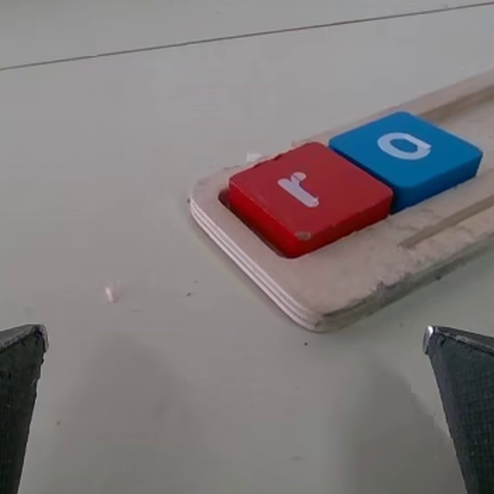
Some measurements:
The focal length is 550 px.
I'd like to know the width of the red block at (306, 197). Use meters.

Maybe 0.033 m.

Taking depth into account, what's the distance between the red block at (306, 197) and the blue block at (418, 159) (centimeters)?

3.5 cm or so.

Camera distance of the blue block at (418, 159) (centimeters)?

About 14.5 cm.

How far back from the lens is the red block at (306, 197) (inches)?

5.4 in or so.

